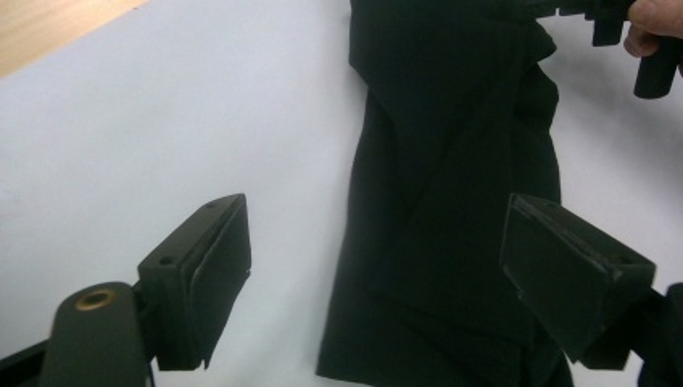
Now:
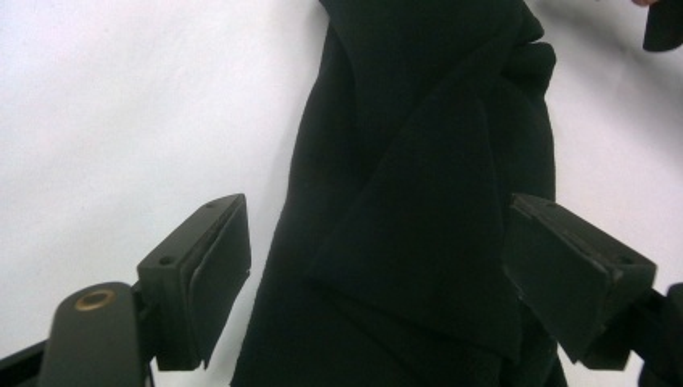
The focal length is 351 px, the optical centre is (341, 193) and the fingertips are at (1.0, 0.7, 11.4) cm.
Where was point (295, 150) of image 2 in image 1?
[350, 189]
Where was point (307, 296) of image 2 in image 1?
[371, 307]
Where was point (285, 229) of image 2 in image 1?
[345, 251]
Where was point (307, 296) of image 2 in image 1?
[371, 307]
